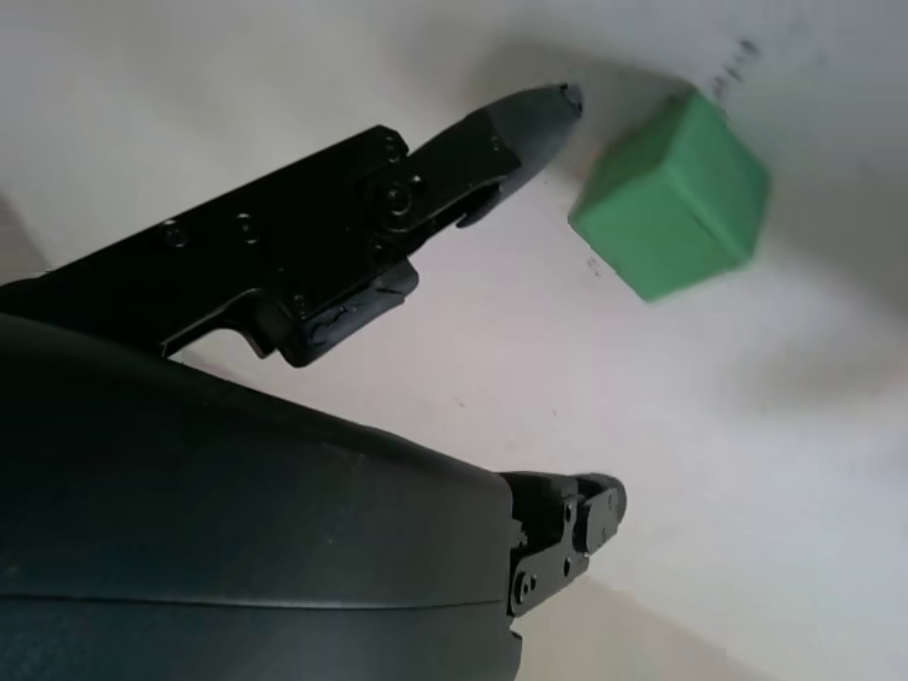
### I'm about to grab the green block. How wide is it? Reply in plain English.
Roughly 6.4 cm.

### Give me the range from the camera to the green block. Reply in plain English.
It's 18.5 cm away.

